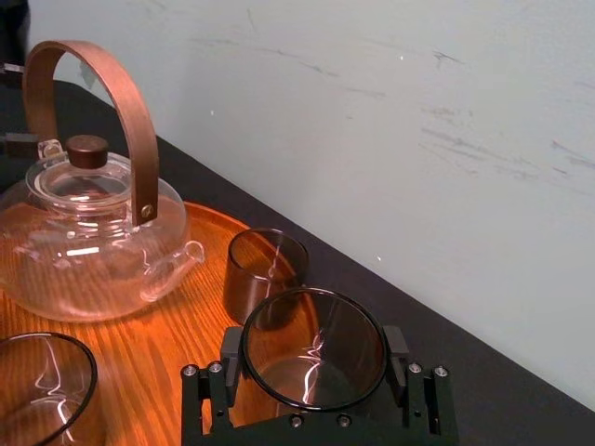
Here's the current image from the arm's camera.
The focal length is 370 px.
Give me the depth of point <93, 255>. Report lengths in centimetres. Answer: 23.8 cm
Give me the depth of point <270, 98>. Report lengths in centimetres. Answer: 43.5 cm
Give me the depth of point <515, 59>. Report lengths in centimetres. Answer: 27.4 cm
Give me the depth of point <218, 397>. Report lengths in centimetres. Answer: 14.2 cm
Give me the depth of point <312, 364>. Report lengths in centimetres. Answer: 19.8 cm
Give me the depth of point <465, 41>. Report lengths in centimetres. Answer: 29.1 cm
